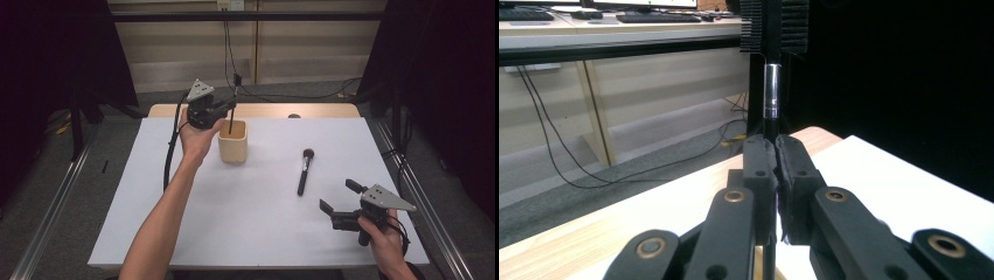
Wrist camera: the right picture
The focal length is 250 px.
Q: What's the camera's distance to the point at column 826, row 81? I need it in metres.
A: approx. 1.202 metres
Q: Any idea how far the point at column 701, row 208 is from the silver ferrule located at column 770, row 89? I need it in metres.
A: approx. 0.312 metres
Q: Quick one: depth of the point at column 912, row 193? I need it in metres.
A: approx. 0.420 metres
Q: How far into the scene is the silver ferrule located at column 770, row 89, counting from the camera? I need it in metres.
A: approx. 0.107 metres
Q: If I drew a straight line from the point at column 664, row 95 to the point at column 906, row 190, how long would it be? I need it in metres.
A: approx. 1.313 metres
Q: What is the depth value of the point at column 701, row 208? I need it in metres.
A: approx. 0.382 metres
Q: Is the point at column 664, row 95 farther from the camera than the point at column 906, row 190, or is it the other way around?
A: the point at column 664, row 95
